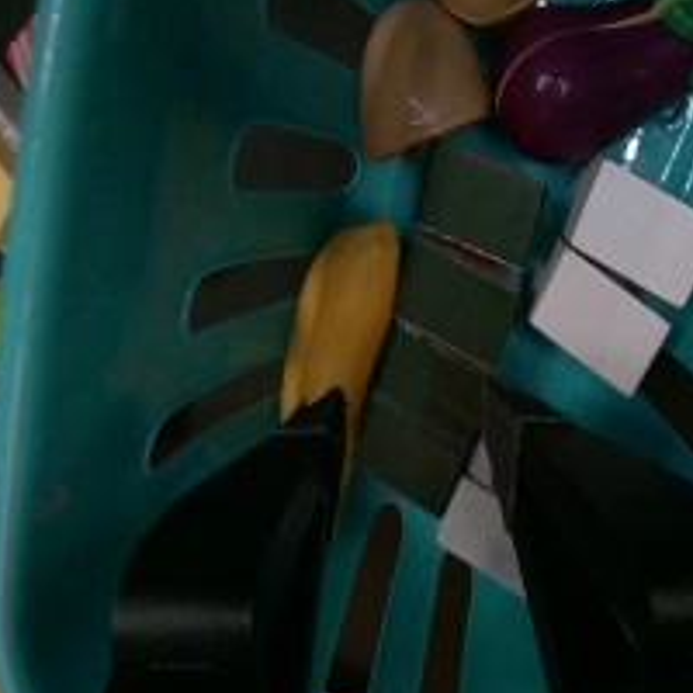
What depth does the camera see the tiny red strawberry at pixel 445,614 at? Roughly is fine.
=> There isn't a tiny red strawberry in this view.
